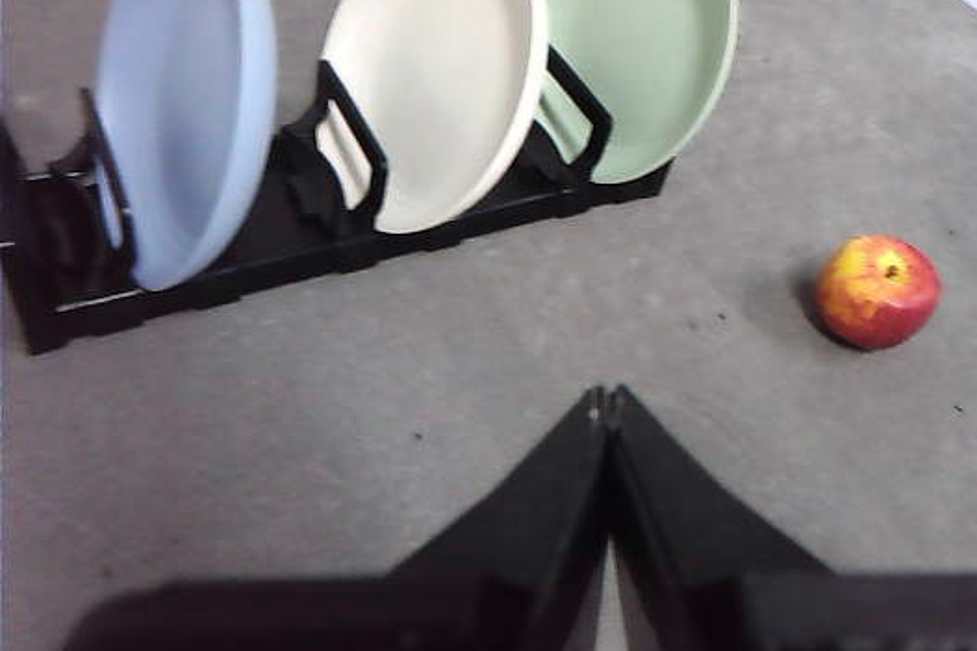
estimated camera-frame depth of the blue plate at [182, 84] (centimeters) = 46.8
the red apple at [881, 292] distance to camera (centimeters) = 52.6
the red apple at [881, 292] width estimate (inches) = 2.8
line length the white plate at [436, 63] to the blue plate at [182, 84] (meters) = 0.147
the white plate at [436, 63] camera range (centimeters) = 53.9
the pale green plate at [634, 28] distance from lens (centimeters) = 59.7
